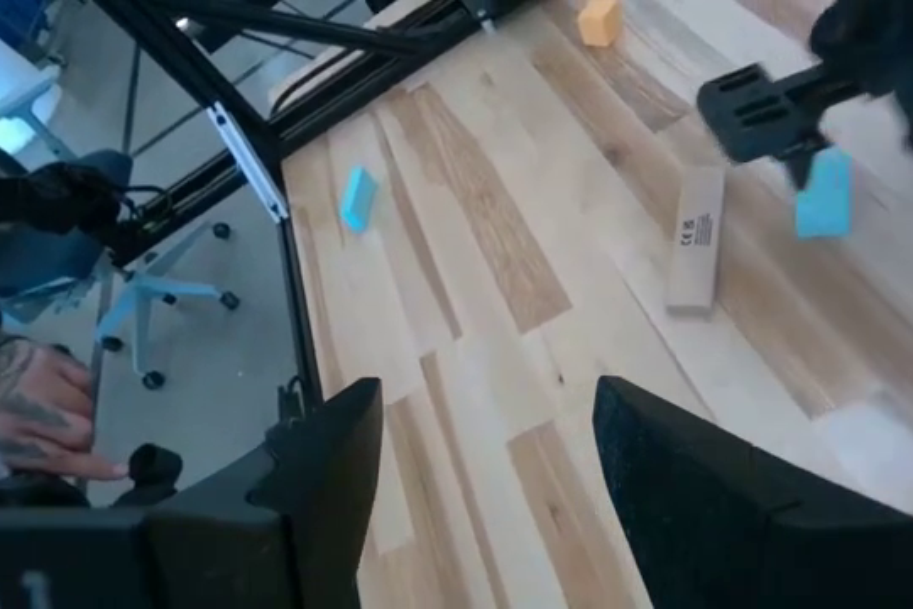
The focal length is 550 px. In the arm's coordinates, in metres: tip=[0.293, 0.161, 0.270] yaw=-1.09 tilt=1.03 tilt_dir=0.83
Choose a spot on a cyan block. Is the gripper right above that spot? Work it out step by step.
Cyan block: at (825, 200)
Spot straight below the gripper: (697, 572)
Gap right in the picture ≈ 0.134 m
Gap up in the picture ≈ 0.218 m
Picture right, in the arm's axes = (cos(yaw), sin(yaw)) = (cos(-1.09), sin(-1.09)) = (0.462, -0.887)
Picture up, in the arm's axes = (-sin(yaw), cos(yaw)) = (0.887, 0.462)
Move = gap right × picture right + gap up × picture up = 0.134 × (0.462, -0.887) + 0.218 × (0.887, 0.462) = (0.255, -0.018) m
Goal = tip + move = (0.293, 0.161) + (0.255, -0.018) = (0.548, 0.143) m
Length of the move = √(0.255² + (-0.018)²) = 0.256 m
Lined up (within 0.02 m)? 0.256 ≥ 0.02, so no
